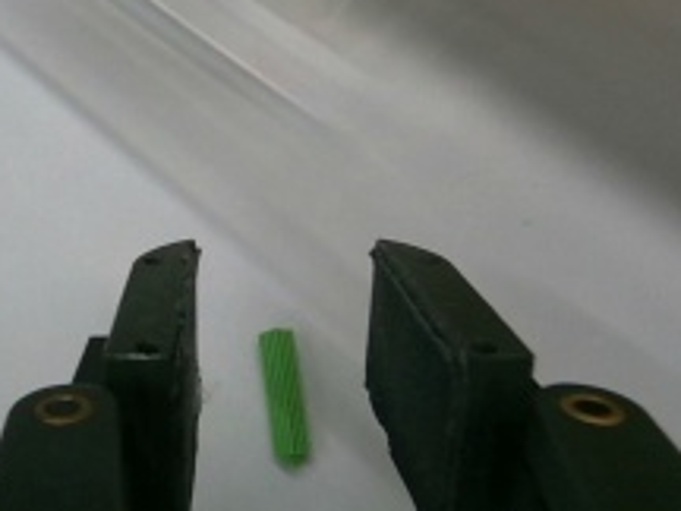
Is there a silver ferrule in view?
Nope
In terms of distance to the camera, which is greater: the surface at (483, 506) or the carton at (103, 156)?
No carton visible
Please report the distance between the lens and the small green ribbed peg at (285, 395). Give it in cm.
13.0
